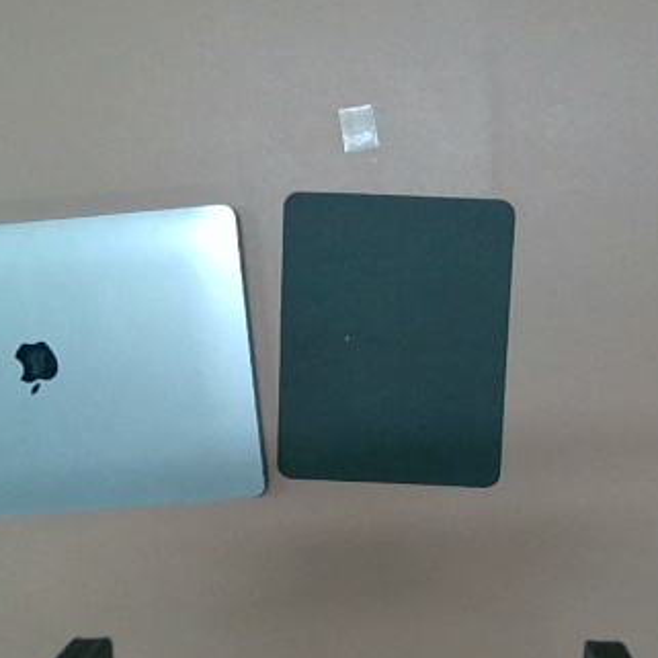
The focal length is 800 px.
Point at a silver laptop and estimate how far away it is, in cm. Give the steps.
Pixel: (46, 365)
Endpoints: (28, 224), (53, 508)
Size in the image = √((53 − 28)² + (508 − 224)²) = 285 px
Actual size ≈ 20.7 cm
Distance = focal length × actual size / size in the image = 800 × 20.7 / 285 = 58.1 cm
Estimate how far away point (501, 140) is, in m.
0.553
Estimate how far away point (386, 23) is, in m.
0.545
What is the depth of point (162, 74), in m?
0.552
